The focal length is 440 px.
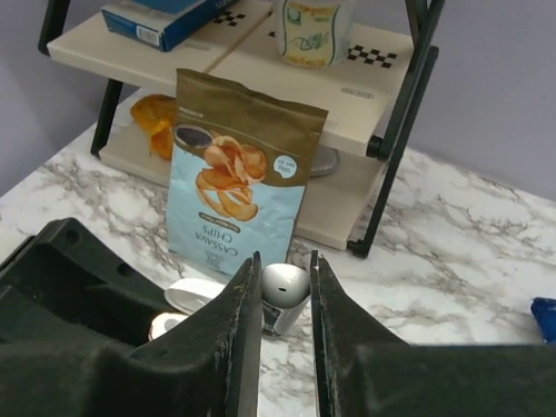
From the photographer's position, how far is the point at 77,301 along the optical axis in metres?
0.244

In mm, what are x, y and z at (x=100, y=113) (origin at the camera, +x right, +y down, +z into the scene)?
(-311, -166, 784)

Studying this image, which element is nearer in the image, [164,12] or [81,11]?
[164,12]

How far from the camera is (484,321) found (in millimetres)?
580

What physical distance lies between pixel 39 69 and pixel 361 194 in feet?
1.912

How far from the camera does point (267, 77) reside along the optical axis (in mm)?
560

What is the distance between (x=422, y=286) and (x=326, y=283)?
54.8cm

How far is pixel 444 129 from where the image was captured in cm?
73.6

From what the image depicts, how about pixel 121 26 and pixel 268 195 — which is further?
pixel 121 26

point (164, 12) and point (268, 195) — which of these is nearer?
point (268, 195)

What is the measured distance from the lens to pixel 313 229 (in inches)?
25.56

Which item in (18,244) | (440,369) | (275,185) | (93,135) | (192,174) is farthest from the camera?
(93,135)

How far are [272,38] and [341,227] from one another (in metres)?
0.289

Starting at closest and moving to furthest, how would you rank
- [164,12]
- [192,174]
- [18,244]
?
[18,244]
[192,174]
[164,12]

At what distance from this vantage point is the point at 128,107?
887mm

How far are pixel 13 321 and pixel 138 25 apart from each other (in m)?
0.493

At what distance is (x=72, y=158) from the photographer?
0.808m

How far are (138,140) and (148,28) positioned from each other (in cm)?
24.5

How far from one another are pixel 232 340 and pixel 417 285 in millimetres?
583

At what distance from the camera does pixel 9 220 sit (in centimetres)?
72.2

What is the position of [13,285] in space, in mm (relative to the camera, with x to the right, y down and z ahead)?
(-128, 37, 219)

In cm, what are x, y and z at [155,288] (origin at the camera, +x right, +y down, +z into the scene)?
(-6.8, 4.4, 24.5)

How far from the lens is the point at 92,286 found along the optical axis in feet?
0.795
